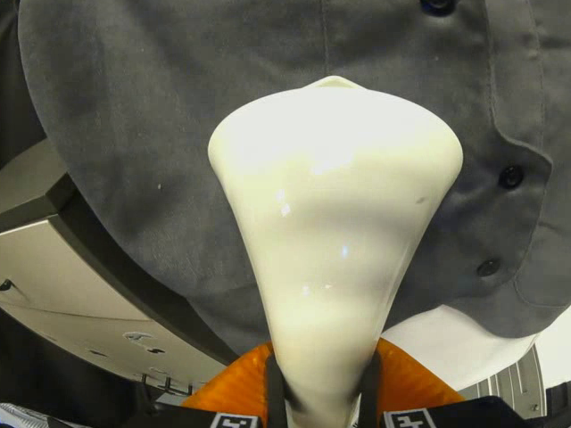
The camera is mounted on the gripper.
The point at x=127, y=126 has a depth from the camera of 12.2 centimetres.
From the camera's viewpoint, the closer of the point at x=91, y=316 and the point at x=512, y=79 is the point at x=512, y=79.
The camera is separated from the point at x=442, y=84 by 10.4 centimetres.
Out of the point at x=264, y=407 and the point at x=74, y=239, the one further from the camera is the point at x=74, y=239.
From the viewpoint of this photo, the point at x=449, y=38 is 9.0 centimetres away.
